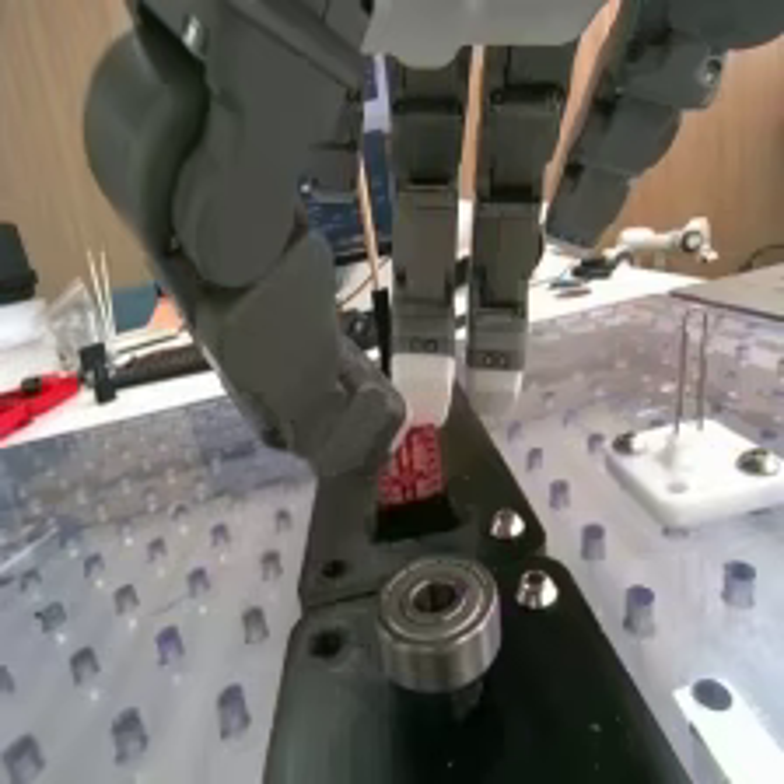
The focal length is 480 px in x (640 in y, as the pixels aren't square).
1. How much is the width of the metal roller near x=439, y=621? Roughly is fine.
2 centimetres
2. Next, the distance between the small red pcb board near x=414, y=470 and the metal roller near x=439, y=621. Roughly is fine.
6 centimetres
